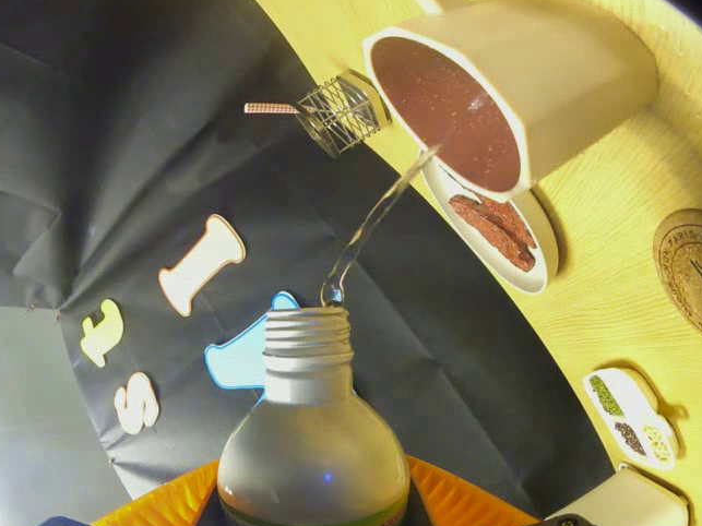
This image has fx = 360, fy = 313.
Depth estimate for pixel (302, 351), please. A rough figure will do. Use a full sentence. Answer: The estimated depth of pixel (302, 351) from the camera is 10 centimetres.
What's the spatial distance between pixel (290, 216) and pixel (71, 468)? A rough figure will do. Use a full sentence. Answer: The distance from pixel (290, 216) to pixel (71, 468) is 132 centimetres.
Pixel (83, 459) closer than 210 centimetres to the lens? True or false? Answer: true
